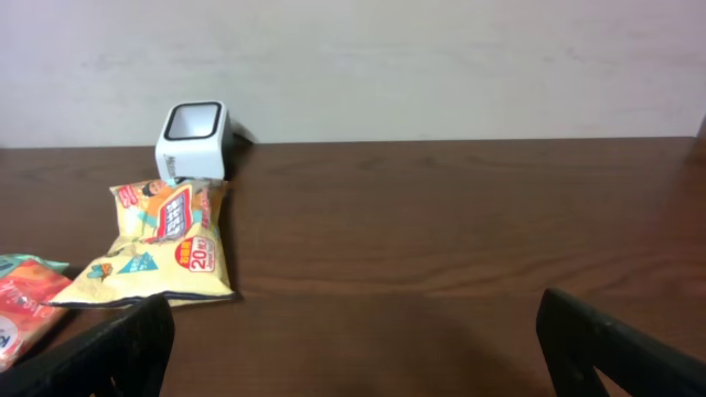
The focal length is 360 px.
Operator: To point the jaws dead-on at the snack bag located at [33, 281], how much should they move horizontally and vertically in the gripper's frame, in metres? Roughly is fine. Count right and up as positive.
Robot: [-0.26, -0.11]
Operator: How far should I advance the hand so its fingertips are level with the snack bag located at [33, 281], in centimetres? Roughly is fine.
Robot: 16
